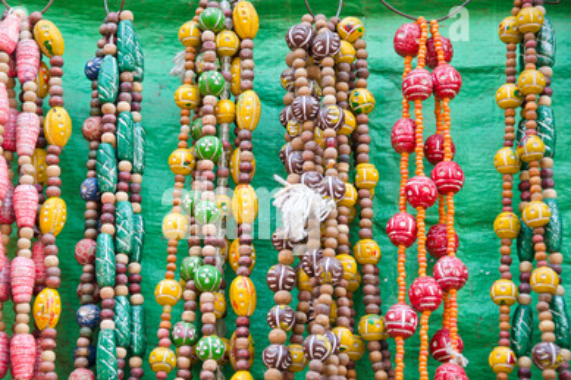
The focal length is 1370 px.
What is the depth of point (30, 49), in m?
0.755
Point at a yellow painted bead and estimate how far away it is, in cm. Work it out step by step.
Pixel: (47, 308)
Endpoints: (43, 329), (50, 288)
Span in the image = √((50 - 43)² + (329 - 288)²) = 42 px
Actual span ≈ 2.2 cm
Distance from the camera = focal length × actual span / span in the image = 1370 × 2.2 / 42 = 71.8 cm
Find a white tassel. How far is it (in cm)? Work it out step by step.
Pixel: (300, 209)
Endpoints: (276, 175), (306, 235)
Span in the image = √((306 - 276)² + (235 - 175)²) = 67 px
Actual span ≈ 3.6 cm
Distance from the camera = focal length × actual span / span in the image = 1370 × 3.6 / 67 = 73.6 cm
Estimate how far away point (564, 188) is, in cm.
78.7
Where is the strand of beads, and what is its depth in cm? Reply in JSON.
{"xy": [50, 223], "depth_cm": 74.0}
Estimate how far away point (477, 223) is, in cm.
78.8
